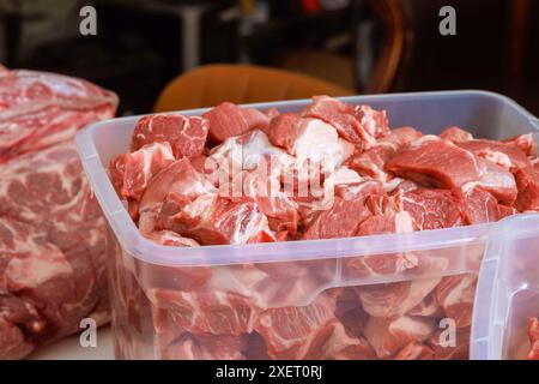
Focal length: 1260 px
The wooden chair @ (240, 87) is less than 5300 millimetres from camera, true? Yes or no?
Yes.
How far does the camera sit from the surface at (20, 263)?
Around 1338 millimetres.
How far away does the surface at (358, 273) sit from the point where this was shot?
Around 1066 millimetres.
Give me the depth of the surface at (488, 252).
Around 1079 millimetres.
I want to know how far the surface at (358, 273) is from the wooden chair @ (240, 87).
Around 1087 millimetres.
